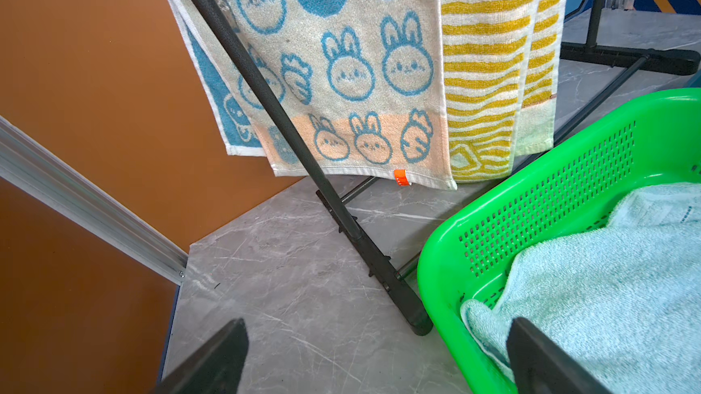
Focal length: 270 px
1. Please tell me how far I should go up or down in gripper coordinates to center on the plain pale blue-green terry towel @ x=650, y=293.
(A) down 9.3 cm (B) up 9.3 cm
A
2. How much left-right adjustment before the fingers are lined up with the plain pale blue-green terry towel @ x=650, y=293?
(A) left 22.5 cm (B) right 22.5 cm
B
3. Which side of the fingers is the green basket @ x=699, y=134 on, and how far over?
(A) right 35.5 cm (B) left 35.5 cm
A
